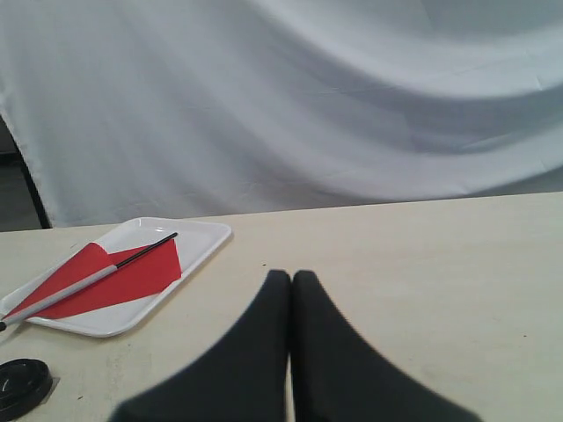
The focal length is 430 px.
From where the camera sits, does the surface at (x=524, y=337) lie nearer than the surface at (x=270, y=156)?
Answer: yep
Judging from the image, how far is the surface at (x=524, y=337) from the surface at (x=61, y=117)?
Answer: Roughly 113.0 centimeters in a straight line.
Estimate, in the real 3D scene, the distance from the surface at (x=251, y=286) to the surface at (x=270, y=156).
Answer: About 66.3 centimeters, straight-line.
